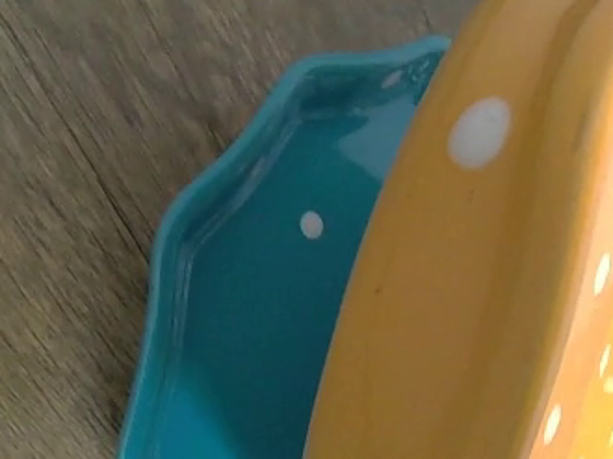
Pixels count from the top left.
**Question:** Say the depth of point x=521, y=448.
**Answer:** Its depth is about 6.1 centimeters.

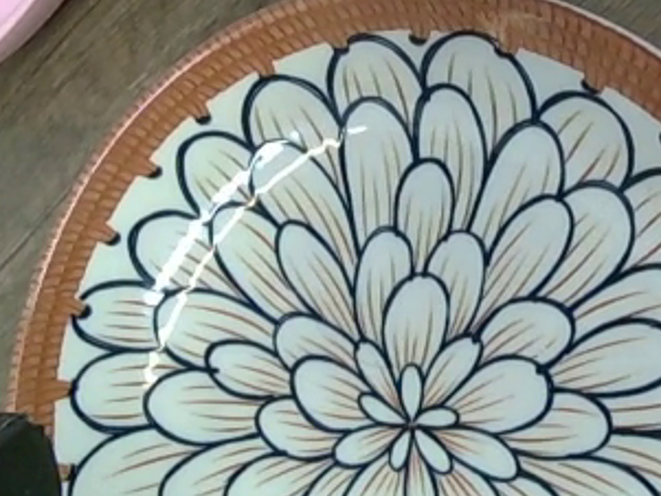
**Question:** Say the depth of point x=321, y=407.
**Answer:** Its depth is about 22.4 centimeters.

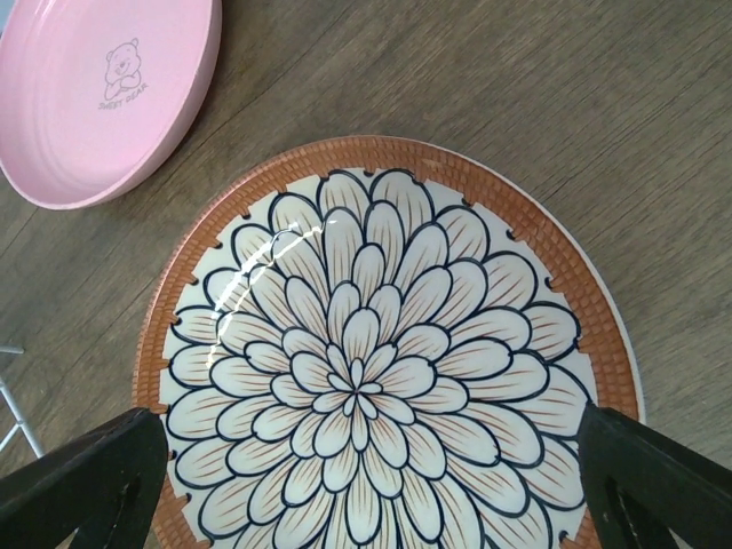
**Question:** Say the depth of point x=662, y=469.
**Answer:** Its depth is about 6.8 centimeters.

